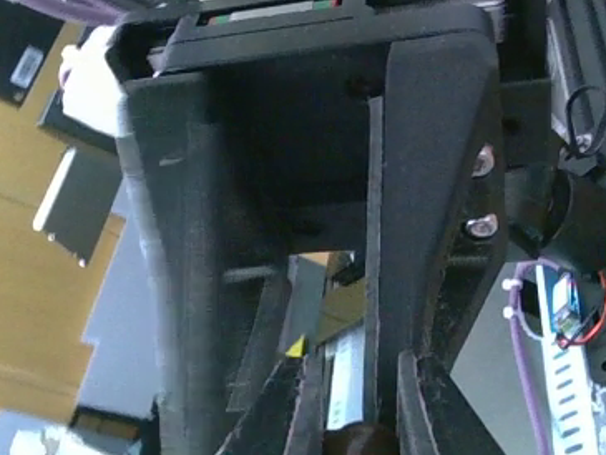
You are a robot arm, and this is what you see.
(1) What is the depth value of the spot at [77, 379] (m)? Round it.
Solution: ~2.58 meters
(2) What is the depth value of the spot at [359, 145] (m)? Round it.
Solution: ~0.15 meters
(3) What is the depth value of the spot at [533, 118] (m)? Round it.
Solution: ~0.15 meters
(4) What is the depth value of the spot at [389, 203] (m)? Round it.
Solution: ~0.11 meters
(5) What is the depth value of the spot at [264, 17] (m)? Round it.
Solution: ~0.14 meters
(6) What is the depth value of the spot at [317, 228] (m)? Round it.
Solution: ~0.17 meters
